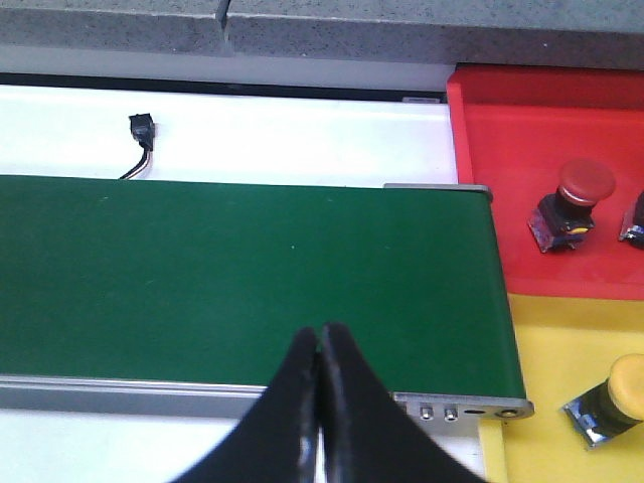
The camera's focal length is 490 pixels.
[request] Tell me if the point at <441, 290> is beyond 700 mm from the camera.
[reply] No
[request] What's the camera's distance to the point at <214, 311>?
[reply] Approximately 30.8 cm
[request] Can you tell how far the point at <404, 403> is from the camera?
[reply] Approximately 27.8 cm
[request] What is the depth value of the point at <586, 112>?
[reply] Approximately 50.1 cm
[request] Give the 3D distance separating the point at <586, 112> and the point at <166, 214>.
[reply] Approximately 41.9 cm
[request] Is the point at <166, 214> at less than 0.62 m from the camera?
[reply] Yes
